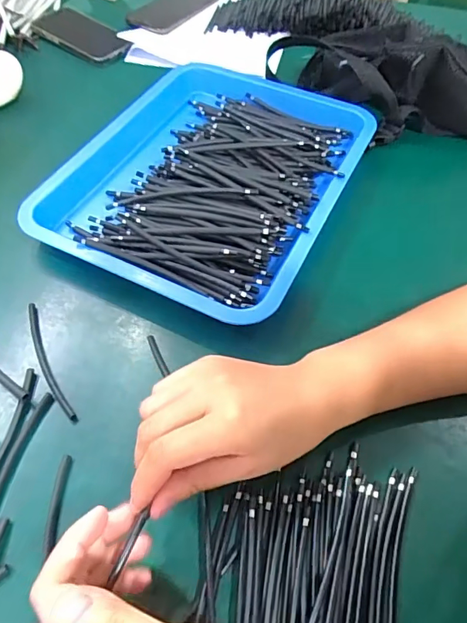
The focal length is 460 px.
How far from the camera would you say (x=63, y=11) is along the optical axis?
2.234ft

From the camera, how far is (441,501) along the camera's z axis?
12.65 inches

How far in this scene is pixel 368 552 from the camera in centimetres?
29.9

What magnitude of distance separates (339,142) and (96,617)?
493 millimetres

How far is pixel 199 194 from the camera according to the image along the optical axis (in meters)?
0.43

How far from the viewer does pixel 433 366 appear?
32.8 centimetres

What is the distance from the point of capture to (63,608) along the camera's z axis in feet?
0.63

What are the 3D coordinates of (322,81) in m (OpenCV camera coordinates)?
(0.114, -0.295, 0.580)

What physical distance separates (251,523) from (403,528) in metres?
0.10

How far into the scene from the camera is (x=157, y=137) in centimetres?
52.7

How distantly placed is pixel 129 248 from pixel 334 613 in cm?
30.8

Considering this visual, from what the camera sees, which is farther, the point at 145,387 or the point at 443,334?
the point at 145,387

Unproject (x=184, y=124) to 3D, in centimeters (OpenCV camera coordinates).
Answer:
(-5.9, -22.4, 54.7)

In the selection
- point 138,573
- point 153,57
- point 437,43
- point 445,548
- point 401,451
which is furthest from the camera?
point 153,57

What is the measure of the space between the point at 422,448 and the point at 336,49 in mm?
449

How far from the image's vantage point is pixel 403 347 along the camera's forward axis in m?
0.33

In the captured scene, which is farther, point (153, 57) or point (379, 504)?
point (153, 57)

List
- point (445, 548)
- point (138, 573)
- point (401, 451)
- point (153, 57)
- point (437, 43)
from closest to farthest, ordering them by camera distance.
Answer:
point (138, 573) → point (445, 548) → point (401, 451) → point (437, 43) → point (153, 57)

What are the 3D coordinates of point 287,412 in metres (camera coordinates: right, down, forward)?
(0.033, 0.060, 0.280)

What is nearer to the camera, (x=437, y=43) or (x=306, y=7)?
(x=437, y=43)

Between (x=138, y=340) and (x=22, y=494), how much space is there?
0.442ft

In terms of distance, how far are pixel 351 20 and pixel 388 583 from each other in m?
0.68

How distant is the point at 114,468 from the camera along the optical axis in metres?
0.34
